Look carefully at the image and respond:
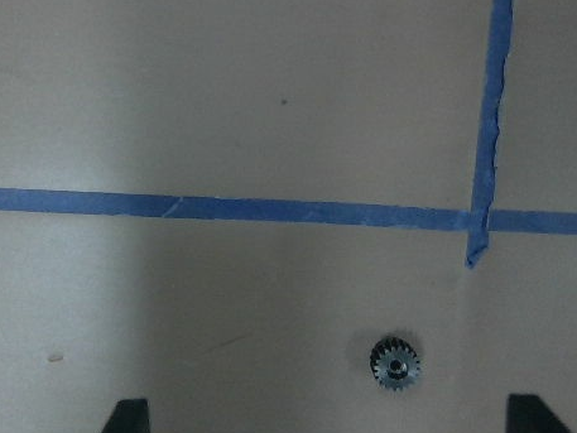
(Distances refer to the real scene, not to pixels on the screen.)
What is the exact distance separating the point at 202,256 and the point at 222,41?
0.316ft

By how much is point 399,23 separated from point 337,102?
4.3cm

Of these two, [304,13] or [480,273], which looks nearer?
[304,13]

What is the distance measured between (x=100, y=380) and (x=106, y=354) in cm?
1.3

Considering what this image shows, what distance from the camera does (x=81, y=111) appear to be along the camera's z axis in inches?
10.02

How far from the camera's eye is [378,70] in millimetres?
255

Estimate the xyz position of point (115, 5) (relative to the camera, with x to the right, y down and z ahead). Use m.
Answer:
(-0.074, -0.091, 0.248)

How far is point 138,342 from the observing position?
10.70 inches

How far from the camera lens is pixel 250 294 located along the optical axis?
0.885 ft

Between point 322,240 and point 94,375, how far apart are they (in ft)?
0.406

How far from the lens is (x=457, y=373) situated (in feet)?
0.913

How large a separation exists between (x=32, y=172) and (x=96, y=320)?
73 millimetres

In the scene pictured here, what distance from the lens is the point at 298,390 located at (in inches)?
10.93

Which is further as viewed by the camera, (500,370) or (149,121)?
(500,370)

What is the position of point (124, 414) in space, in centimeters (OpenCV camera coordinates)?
(-3.8, 4.6, 13.7)

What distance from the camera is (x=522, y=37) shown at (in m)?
0.255

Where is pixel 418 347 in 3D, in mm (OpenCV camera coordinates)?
(61, 61, 276)

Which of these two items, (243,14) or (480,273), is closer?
(243,14)

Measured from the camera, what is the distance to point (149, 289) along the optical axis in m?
0.268

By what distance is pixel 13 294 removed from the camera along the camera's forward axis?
26.7cm

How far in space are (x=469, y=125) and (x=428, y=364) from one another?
11.2 centimetres
